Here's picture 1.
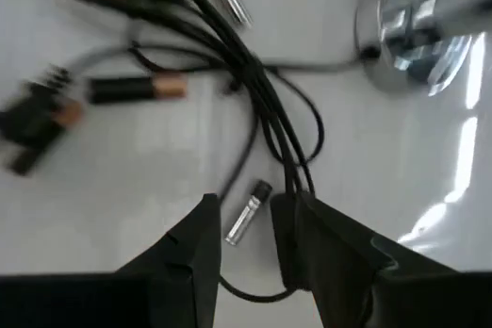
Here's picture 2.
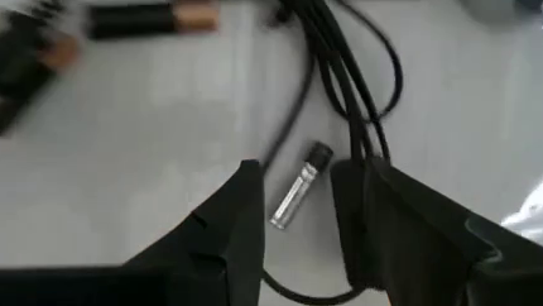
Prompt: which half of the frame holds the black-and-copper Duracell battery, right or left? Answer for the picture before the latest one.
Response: left

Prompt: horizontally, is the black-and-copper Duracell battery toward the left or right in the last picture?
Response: left

